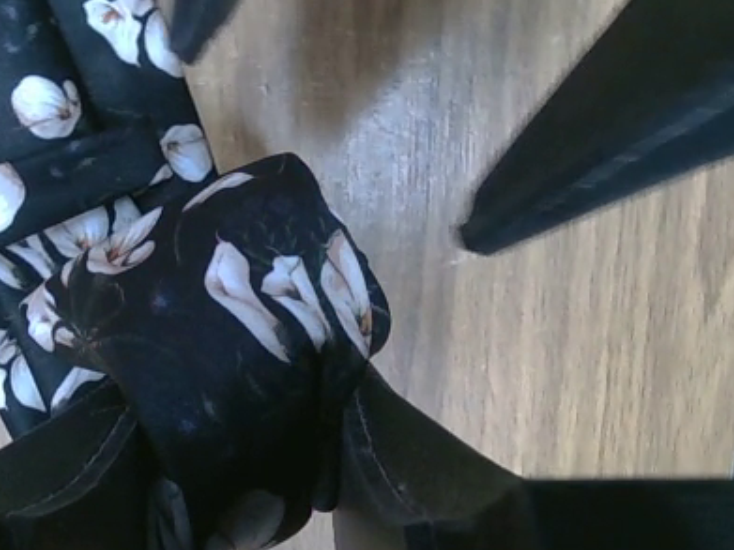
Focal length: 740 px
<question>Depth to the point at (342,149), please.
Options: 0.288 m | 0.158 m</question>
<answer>0.158 m</answer>
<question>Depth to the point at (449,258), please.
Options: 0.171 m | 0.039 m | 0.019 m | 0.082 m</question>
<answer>0.171 m</answer>
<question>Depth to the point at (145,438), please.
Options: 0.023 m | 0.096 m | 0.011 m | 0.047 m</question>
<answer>0.096 m</answer>
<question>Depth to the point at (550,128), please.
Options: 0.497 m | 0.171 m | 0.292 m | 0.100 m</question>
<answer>0.100 m</answer>
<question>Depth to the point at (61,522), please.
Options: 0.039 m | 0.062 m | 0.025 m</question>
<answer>0.062 m</answer>
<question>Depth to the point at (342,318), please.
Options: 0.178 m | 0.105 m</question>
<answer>0.105 m</answer>
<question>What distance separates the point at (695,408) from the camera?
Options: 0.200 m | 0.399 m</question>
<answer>0.200 m</answer>
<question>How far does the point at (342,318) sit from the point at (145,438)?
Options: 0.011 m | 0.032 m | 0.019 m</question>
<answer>0.032 m</answer>
